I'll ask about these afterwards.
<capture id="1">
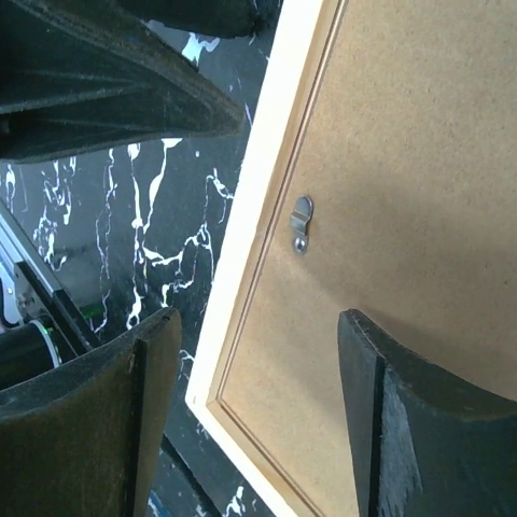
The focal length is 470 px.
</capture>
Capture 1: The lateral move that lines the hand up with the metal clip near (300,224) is 0.016 m right.
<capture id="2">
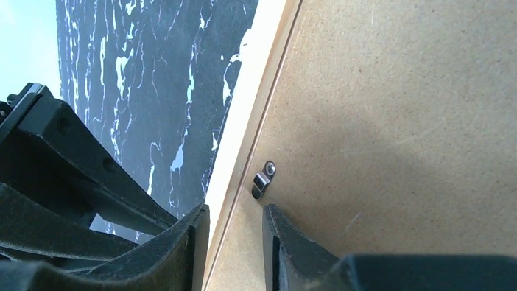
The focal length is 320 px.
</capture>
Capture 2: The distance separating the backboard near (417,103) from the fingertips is 0.088 m.
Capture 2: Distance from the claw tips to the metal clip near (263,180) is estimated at 0.020 m.
